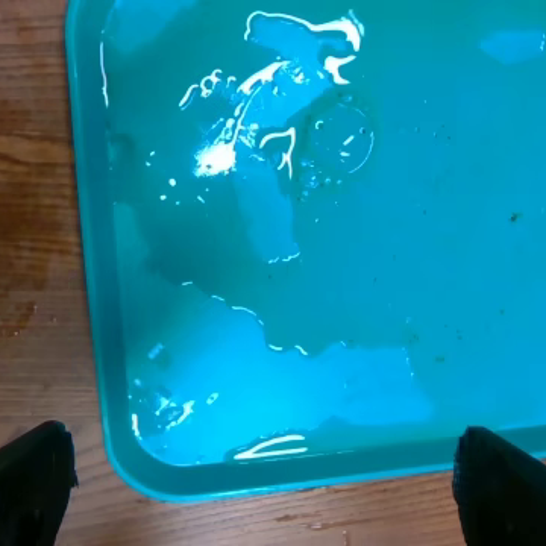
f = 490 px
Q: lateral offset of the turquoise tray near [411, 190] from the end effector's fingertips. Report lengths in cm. 8.4 cm to the right
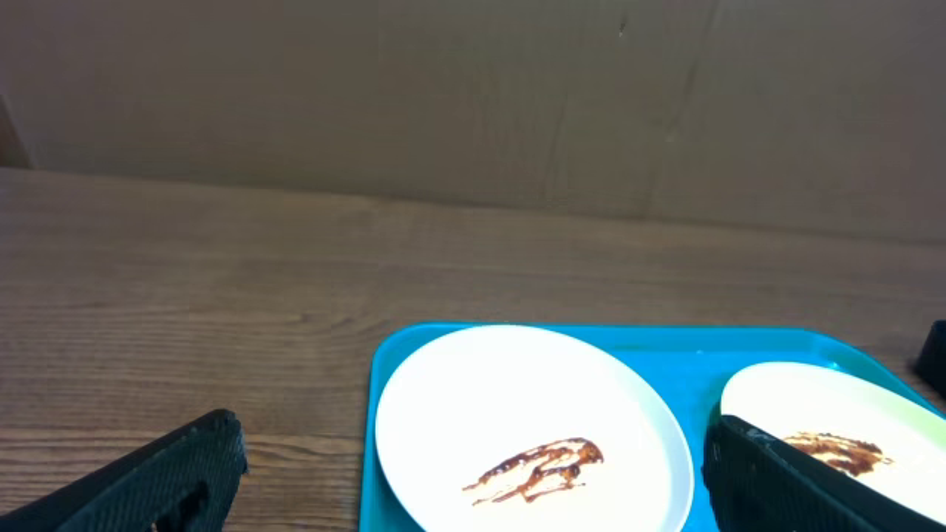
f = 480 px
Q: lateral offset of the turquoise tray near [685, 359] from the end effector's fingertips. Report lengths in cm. 17.1 cm to the right
